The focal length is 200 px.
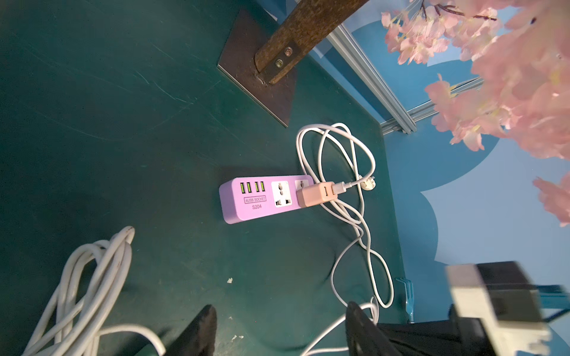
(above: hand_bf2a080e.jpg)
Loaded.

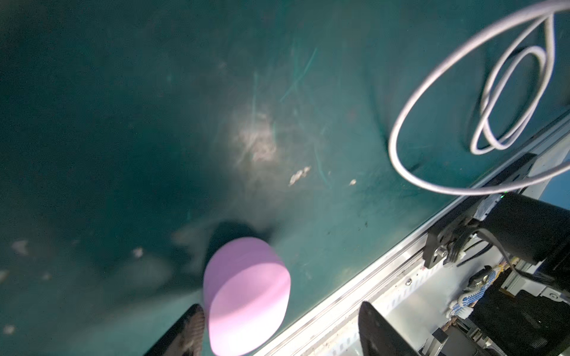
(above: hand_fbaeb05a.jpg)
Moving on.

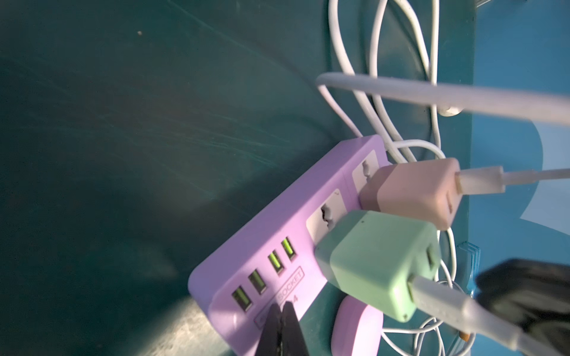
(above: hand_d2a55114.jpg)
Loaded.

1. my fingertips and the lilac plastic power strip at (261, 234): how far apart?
Roughly 3.3 cm.
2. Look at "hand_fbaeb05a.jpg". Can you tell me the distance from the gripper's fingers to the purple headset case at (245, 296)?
Roughly 2.0 cm.
